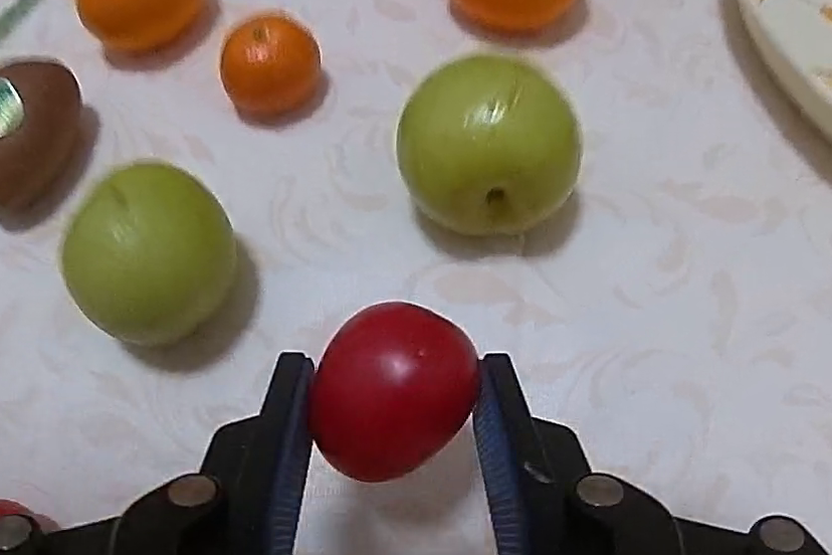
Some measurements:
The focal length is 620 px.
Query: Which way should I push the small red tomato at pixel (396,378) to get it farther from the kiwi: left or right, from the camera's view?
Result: right
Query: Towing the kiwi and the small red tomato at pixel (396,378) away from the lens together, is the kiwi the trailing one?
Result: no
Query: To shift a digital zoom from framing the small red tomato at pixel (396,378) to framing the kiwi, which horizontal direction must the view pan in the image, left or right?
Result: left
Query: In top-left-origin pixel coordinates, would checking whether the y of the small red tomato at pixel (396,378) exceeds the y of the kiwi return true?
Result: yes
